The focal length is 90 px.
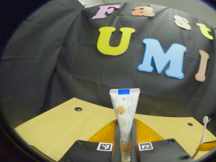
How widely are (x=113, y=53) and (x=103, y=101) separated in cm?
45.1

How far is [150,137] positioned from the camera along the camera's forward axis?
0.216ft

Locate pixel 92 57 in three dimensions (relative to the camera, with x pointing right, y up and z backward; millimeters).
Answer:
(-139, 220, -696)

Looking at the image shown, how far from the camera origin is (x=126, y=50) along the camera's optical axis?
0.599 metres

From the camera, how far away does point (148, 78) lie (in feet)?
1.908

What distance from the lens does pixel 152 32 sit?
50.4cm

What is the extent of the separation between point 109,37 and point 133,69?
361 mm

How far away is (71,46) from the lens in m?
0.757

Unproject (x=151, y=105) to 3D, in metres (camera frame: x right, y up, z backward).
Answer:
(0.335, -0.226, -0.588)

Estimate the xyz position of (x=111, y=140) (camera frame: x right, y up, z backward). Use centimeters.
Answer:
(0.0, -7.3, -7.3)

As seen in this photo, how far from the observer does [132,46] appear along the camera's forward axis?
0.589m

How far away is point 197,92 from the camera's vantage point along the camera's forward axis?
0.425 m

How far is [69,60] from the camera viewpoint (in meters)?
0.775

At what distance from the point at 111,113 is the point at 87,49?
0.628 meters

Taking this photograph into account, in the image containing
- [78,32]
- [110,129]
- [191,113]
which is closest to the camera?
[110,129]

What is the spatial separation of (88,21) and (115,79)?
742 millimetres

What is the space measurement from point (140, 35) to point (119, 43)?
0.624 ft

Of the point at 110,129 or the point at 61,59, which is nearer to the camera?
the point at 110,129

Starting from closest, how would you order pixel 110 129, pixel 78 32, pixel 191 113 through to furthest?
pixel 110 129 < pixel 191 113 < pixel 78 32

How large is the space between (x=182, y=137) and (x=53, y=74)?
1.353 m

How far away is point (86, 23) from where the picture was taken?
2.272ft

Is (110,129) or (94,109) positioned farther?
(94,109)

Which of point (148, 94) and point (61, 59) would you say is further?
point (61, 59)
